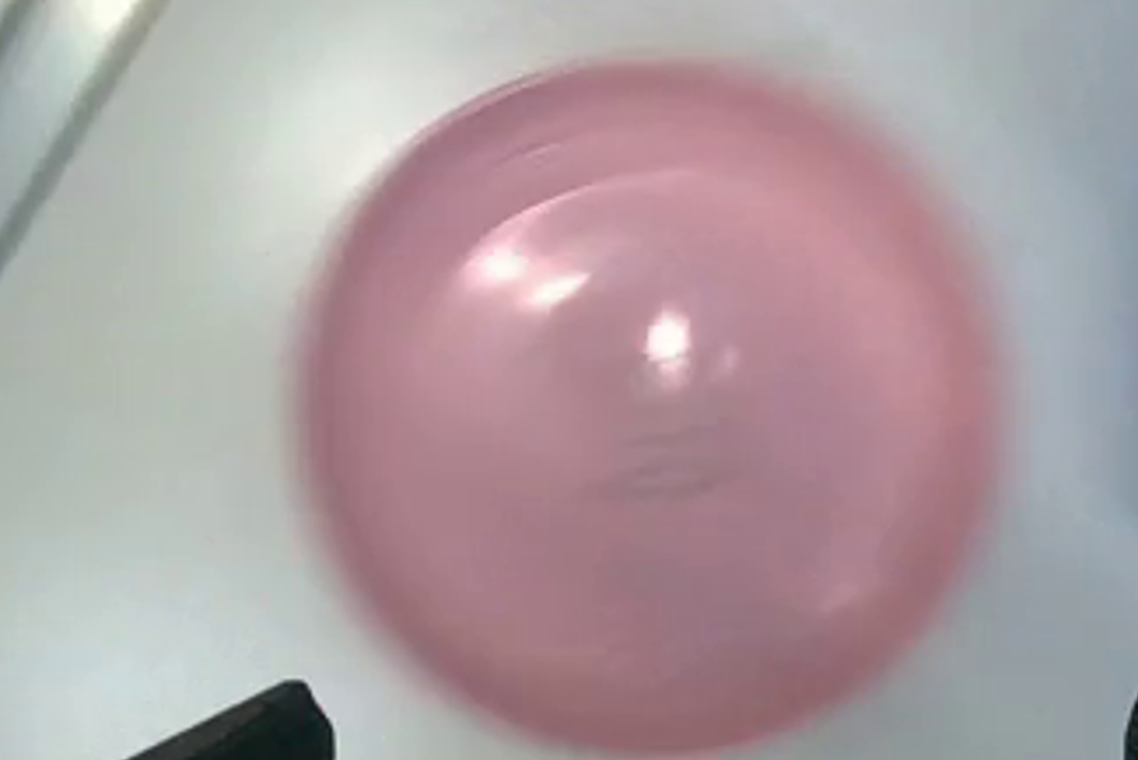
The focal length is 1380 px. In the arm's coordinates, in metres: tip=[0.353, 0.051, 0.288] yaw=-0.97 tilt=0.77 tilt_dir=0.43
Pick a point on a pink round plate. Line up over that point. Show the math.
Pink round plate: at (653, 397)
Going straight down, the gripper lands at: (613, 491)
Offset right in the image ≈ 0.012 m
Offset up in the image ≈ 0.028 m
Image right, in the arm's axes = (cos(yaw), sin(yaw)) = (cos(-0.97), sin(-0.97)) = (0.565, -0.825)
Image up, in the arm's axes = (-sin(yaw), cos(yaw)) = (0.825, 0.565)
Move = offset right * image right + offset up * image up = 0.012 * (0.565, -0.825) + 0.028 * (0.825, 0.565) = (0.030, 0.006) m
New position = tip + move = (0.353, 0.051) + (0.030, 0.006) = (0.383, 0.057) m
Distance to move = sqrt(0.030^2 + 0.006^2) = 0.031 m
Lined up before moving (within 0.02 m)? 0.031 >= 0.02, so no
